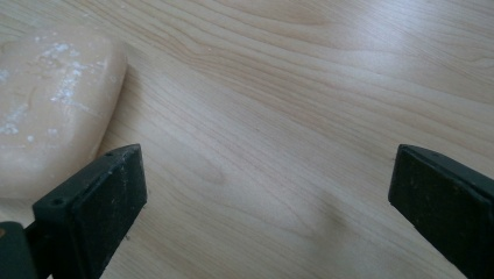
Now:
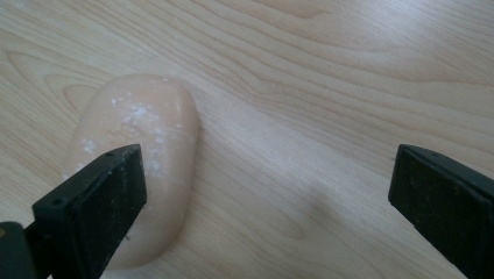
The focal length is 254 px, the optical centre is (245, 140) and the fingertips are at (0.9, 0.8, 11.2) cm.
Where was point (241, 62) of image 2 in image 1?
[181, 29]
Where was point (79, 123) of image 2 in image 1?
[1, 60]
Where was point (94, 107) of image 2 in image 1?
[18, 44]
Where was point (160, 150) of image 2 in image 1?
[75, 81]
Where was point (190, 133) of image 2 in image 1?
[112, 72]
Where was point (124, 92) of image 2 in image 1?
[49, 32]
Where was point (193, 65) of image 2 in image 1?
[135, 30]
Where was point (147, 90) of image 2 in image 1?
[73, 32]
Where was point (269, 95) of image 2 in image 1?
[204, 56]
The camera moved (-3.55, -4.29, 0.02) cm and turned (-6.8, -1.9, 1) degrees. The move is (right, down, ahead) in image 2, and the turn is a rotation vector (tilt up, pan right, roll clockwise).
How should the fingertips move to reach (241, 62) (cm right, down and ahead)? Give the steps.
Same point in image 1: (181, 29)
Lens distortion: small
Without the rotation = (181, 29) rotated by (6.8, 1.9, -1) degrees = (184, -7)
Shift in y = -7 − 62 = -69 px
Pixels from centre = -7 − 140 = -147 px
Depth = (focal length × move down − pixels from centre × move ahead) ÷ shift = (254 × (-4.29) − (-147) × 0.02) ÷ (-69) = (-1089.66 − (-2.94)) ÷ (-69) = -1086.72 ÷ (-69) = 15.7 cm
Right of the camera = (x − centre x) × depth ÷ focal length = (241 − 245) × 15.7 ÷ 254 = -0.2 cm
Down from the camera = (y − centre y) × depth ÷ focal length = (62 − 140) × 15.7 ÷ 254 = -4.8 cm
Offset = (right, down, depth) − fingertips = (-0.2, -4.8, 15.7) − (0.9, 0.8, 11.2) = (-1.1, -5.6, 4.5) cm
If I closed now, would that point be between the fingertips? no
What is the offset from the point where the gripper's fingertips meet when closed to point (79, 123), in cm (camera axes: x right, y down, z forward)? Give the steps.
Same point in image 1: (1, 60)
Lens distortion: small
Without the rotation = (1, 60) rotated by (6.8, 1.9, -1) degrees = (5, 33)
Shift in y = 33 − 123 = -90 px
Pixels from centre = 33 − 140 = -107 px
Depth = (focal length × move down − pixels from centre × move ahead) ÷ shift = (254 × (-4.29) − (-107) × 0.02) ÷ (-90) = (-1089.66 − (-2.14)) ÷ (-90) = -1087.52 ÷ (-90) = 12.1 cm
Right of the camera = (x − centre x) × depth ÷ focal length = (79 − 245) × 12.1 ÷ 254 = -7.9 cm
Down from the camera = (y − centre y) × depth ÷ focal length = (123 − 140) × 12.1 ÷ 254 = -0.8 cm
Offset = (right, down, depth) − fingertips = (-7.9, -0.8, 12.1) − (0.9, 0.8, 11.2) = (-8.8, -1.6, 0.9) cm
If I closed now, would that point be between the fingertips? no
